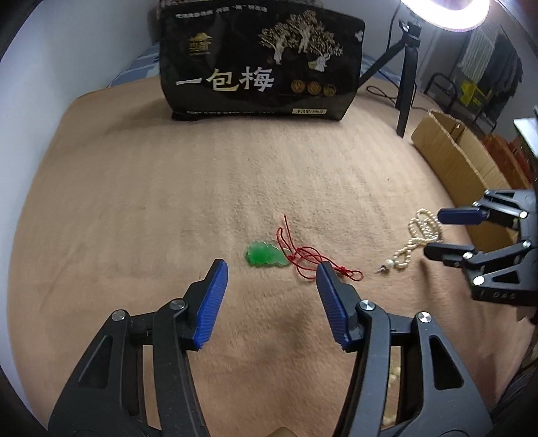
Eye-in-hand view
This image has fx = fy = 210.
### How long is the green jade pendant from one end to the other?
1.1 in

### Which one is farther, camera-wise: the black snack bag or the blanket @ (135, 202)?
the black snack bag

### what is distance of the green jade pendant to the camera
5.8 in

